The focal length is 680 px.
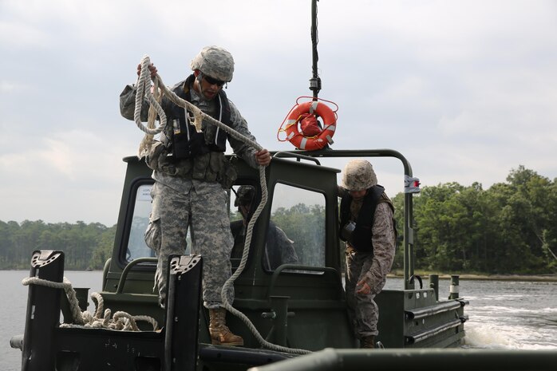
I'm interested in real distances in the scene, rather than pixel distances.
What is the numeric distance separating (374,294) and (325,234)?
0.68m

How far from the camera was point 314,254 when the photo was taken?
5727 mm

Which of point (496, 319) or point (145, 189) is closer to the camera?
point (145, 189)

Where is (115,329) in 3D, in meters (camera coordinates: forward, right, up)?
(4.27, -1.03, -0.91)

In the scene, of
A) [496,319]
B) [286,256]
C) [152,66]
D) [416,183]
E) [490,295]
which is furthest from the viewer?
[490,295]

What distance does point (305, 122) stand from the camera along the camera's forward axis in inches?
292

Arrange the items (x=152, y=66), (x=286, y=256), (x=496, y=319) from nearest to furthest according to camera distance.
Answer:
(x=152, y=66) → (x=286, y=256) → (x=496, y=319)

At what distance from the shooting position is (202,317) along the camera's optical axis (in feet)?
16.2

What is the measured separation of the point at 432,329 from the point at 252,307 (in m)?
2.98

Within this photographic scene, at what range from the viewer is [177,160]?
484 centimetres

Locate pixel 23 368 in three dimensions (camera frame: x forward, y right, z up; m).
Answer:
(4.12, -1.55, -1.11)

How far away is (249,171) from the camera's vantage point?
17.8 feet

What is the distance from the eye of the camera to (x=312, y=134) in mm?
7273

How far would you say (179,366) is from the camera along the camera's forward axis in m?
3.86

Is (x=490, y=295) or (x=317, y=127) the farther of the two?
(x=490, y=295)

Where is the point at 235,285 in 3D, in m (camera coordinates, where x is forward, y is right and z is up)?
(5.14, -0.32, -0.76)

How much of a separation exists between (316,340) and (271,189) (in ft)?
4.10

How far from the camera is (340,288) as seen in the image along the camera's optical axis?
19.1ft

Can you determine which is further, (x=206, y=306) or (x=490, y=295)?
(x=490, y=295)

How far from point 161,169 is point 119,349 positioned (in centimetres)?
135

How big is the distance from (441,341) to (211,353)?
452 cm

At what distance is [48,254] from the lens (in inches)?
166

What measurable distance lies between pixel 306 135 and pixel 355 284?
2.08 metres
